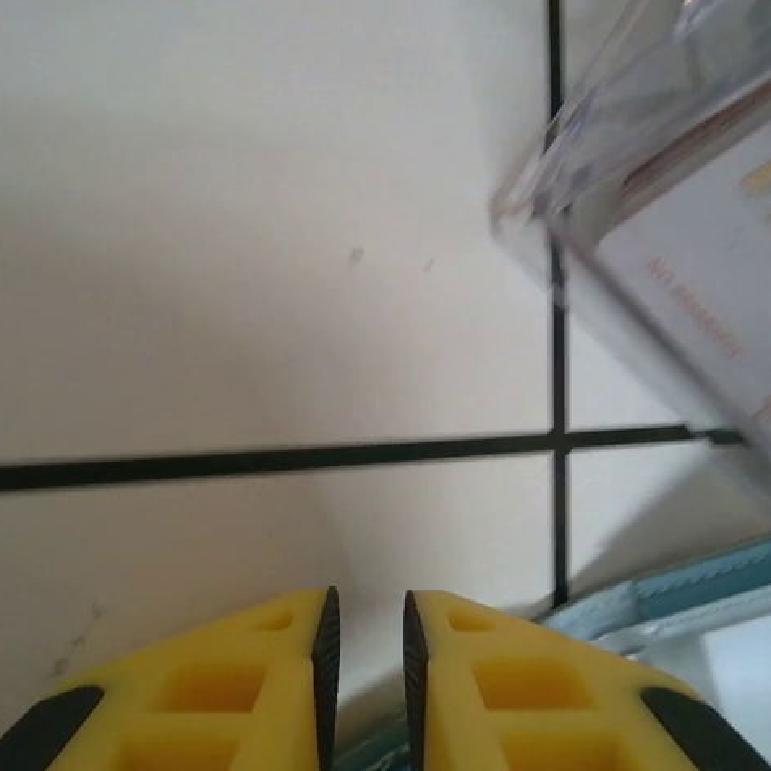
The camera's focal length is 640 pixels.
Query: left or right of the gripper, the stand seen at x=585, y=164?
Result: Right.
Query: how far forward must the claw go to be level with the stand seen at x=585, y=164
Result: 0.058 m.
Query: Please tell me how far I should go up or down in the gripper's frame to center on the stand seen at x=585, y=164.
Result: Up: 0.056 m.
